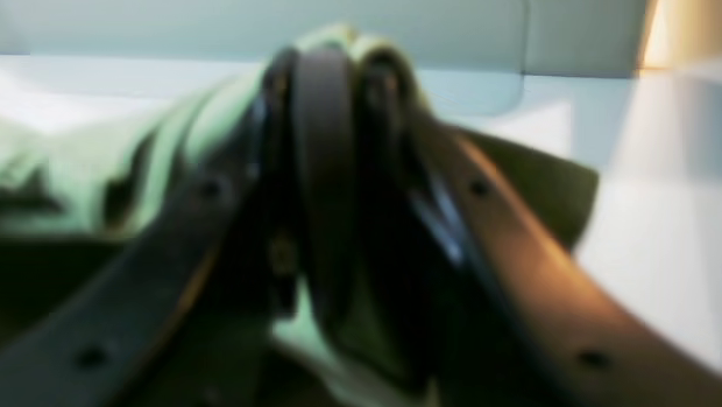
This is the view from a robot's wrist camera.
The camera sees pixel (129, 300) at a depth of 7 cm.
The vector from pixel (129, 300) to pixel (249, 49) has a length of 58 cm.
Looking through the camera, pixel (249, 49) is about 61 cm away.
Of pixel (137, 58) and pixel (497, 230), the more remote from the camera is pixel (137, 58).
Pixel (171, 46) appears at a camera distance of 63 cm.
